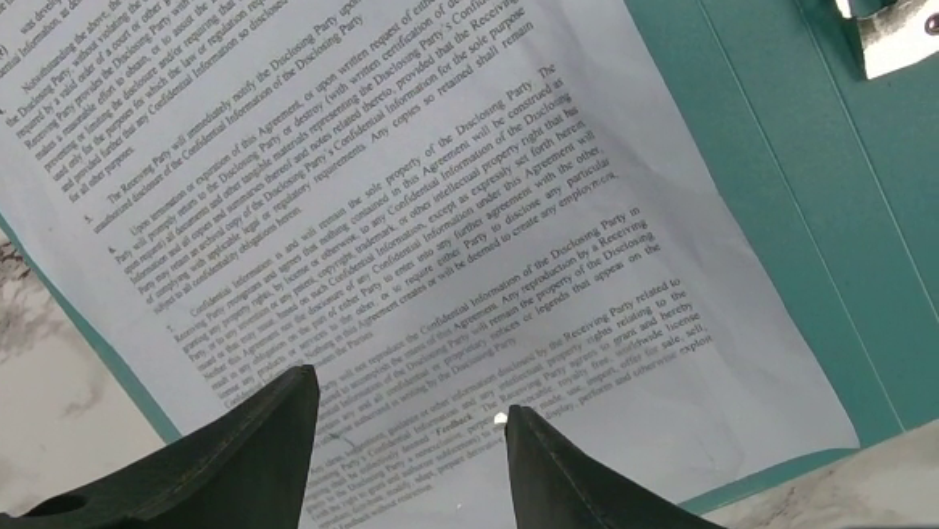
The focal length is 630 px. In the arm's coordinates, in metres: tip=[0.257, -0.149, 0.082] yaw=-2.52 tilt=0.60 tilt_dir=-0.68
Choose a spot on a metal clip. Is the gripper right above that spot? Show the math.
Metal clip: pixel (901, 33)
Going straight down, the gripper lands at: (445, 336)
Error right in the picture ≈ 0.120 m
Error up in the picture ≈ 0.090 m
Picture right, in the arm's axes = (cos(yaw), sin(yaw)) = (cos(-2.52), sin(-2.52)) = (-0.813, -0.582)
Picture up, in the arm's axes = (-sin(yaw), cos(yaw)) = (0.582, -0.813)
Move = error right × picture right + error up × picture up = 0.120 × (-0.813, -0.582) + 0.090 × (0.582, -0.813) = (-0.045, -0.143) m
Goal = tip + move = (0.257, -0.149) + (-0.045, -0.143) = (0.212, -0.292) m
Distance to move = √((-0.045)² + (-0.143)²) = 0.150 m
Lined up (within 0.02 m)? 0.150 ≥ 0.02, so no
